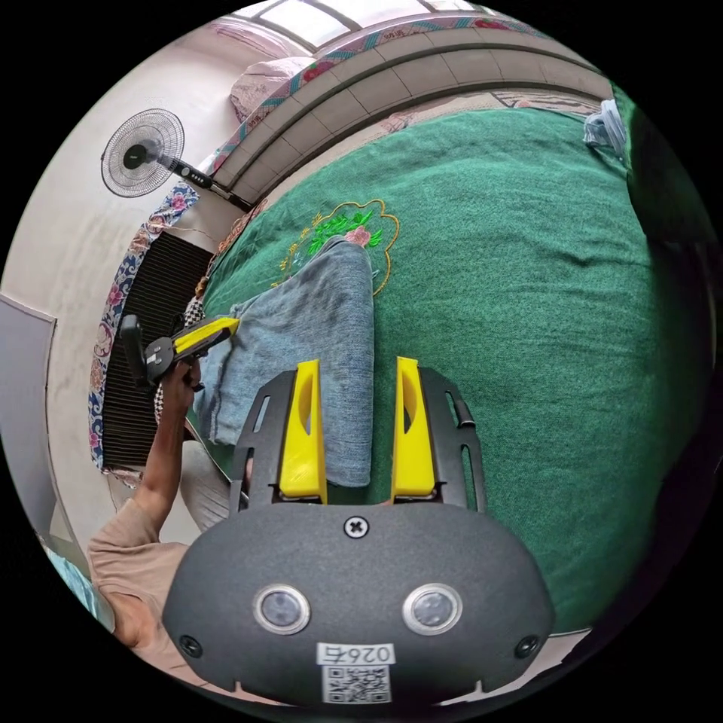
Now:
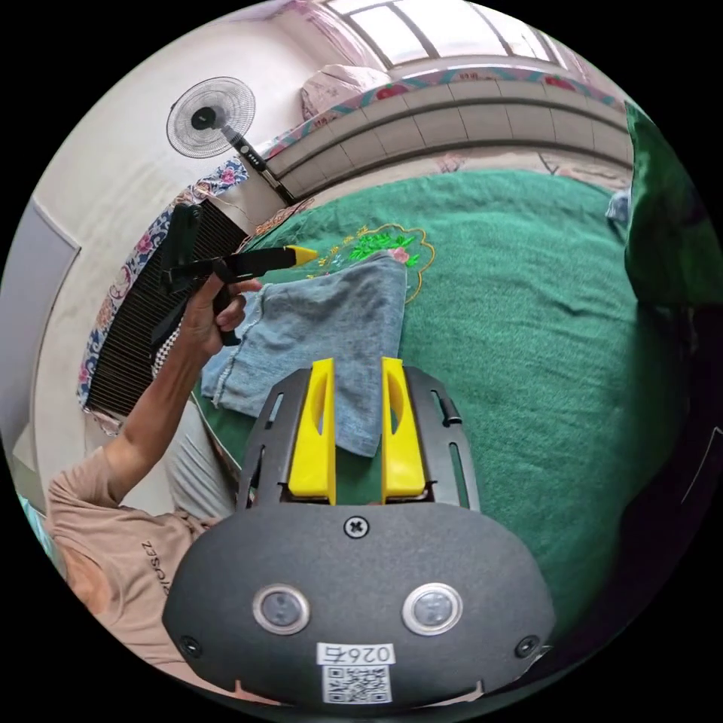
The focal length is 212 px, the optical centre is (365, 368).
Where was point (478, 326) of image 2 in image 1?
[469, 303]
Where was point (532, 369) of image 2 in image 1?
[547, 348]
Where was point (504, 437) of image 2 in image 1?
[524, 443]
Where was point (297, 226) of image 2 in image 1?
[253, 232]
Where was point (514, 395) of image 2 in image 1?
[529, 387]
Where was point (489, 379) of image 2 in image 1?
[494, 372]
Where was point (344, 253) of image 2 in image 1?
[303, 249]
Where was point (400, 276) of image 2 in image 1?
[359, 262]
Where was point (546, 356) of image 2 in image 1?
[561, 328]
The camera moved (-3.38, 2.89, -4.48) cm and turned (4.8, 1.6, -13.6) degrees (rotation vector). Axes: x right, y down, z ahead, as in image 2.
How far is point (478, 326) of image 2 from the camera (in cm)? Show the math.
Same point in image 1: (469, 303)
Lens distortion: too large to triangulate
Estimated depth ≈ 23.3 cm
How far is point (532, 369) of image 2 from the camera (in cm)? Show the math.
Same point in image 1: (547, 348)
Lens distortion: too large to triangulate
Estimated depth ≈ 18.3 cm
